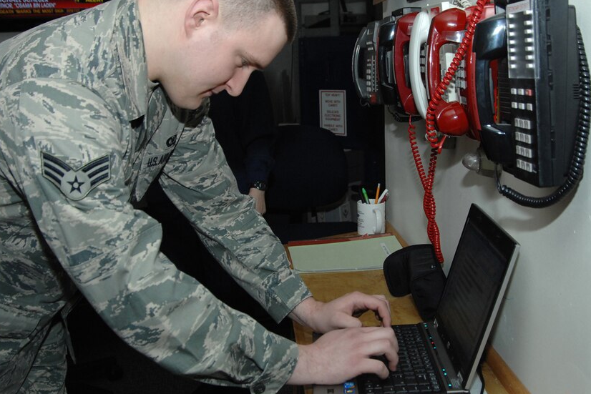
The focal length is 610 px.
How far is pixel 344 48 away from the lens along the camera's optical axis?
10.3 feet

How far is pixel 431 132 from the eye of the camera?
108cm

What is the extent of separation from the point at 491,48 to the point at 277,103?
3.42m

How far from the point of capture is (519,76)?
758mm

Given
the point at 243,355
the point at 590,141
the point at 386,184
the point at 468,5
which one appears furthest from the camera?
the point at 386,184

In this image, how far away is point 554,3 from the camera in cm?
74

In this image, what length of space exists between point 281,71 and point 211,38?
3.28 metres

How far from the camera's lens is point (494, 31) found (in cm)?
81

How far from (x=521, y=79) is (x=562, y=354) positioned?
1.37ft

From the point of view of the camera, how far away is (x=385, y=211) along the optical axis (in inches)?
77.3

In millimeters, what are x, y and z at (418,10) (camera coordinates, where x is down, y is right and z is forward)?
(-418, 275, 1363)

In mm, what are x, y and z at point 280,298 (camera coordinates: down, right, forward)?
(205, -31, 1245)

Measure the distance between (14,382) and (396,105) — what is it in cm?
99

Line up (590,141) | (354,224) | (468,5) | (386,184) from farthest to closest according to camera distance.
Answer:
(354,224), (386,184), (468,5), (590,141)

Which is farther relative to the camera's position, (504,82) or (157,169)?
(157,169)

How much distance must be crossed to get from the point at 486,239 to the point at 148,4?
68cm

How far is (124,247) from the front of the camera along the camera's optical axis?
793mm

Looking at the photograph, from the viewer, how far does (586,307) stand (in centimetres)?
82

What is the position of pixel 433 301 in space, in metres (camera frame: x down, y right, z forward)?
(0.22, 0.29, 1.29)

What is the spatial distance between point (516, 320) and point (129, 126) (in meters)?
0.74

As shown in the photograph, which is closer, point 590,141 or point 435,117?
point 590,141

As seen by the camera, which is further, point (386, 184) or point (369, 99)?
point (386, 184)

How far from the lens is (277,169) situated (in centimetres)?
266
